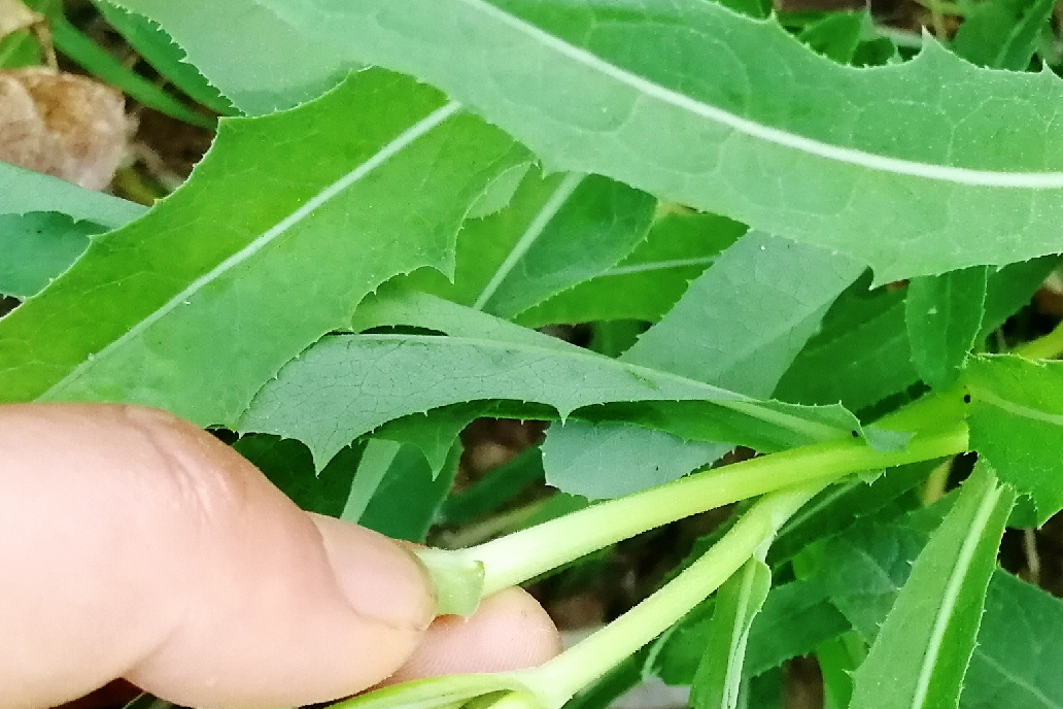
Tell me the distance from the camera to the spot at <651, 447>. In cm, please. 22.2 centimeters
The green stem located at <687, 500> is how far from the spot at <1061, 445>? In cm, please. 3.9 centimeters
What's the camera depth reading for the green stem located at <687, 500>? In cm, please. 21.0 centimeters
